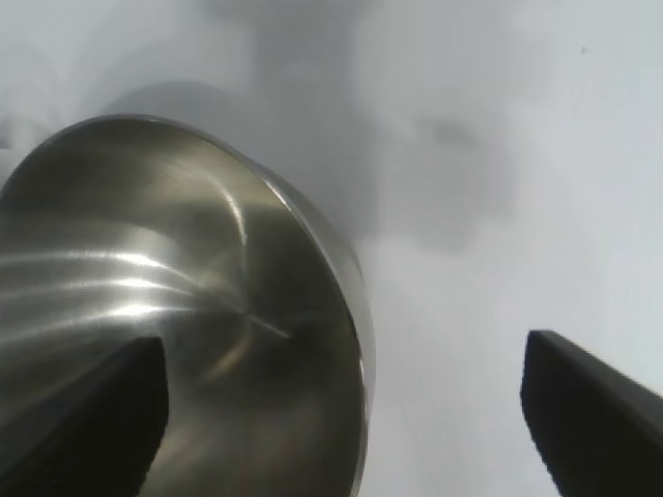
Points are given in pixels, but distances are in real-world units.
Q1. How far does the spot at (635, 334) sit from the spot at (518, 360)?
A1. approx. 0.048 meters

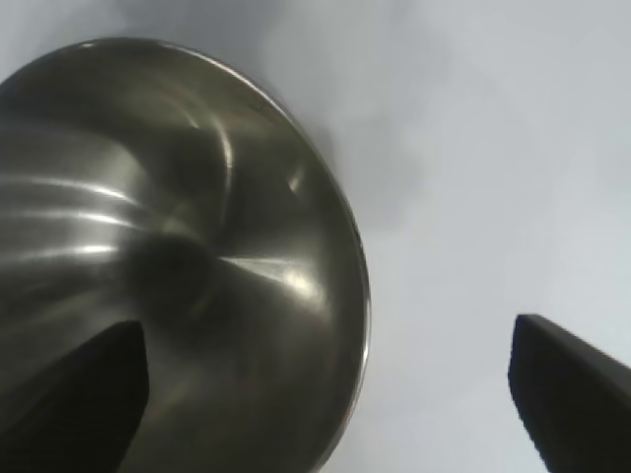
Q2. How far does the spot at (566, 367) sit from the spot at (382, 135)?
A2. approx. 0.181 meters

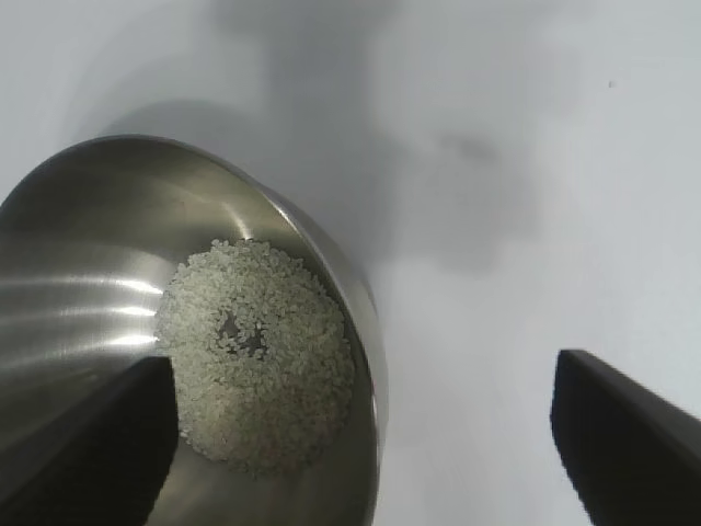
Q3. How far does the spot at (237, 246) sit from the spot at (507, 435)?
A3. approx. 0.151 meters

